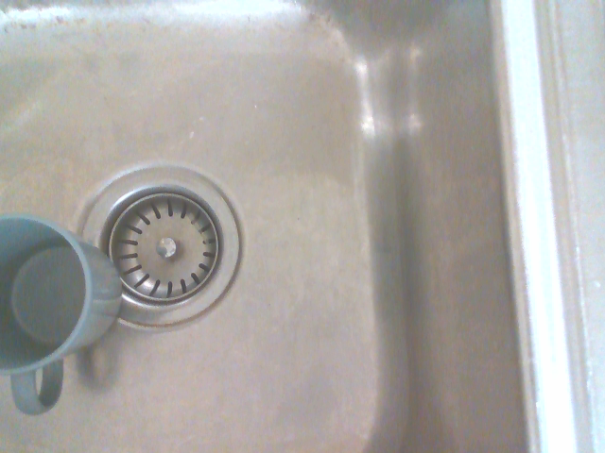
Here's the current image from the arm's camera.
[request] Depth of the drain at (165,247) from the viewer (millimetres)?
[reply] About 384 millimeters.
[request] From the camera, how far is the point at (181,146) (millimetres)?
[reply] About 391 millimeters.
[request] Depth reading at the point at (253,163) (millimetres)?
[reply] About 392 millimeters.
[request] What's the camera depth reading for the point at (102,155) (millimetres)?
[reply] About 390 millimeters.
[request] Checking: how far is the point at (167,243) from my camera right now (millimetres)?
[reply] About 384 millimeters.
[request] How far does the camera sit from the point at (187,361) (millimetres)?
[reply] About 377 millimeters.
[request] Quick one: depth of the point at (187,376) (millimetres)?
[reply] About 376 millimeters.
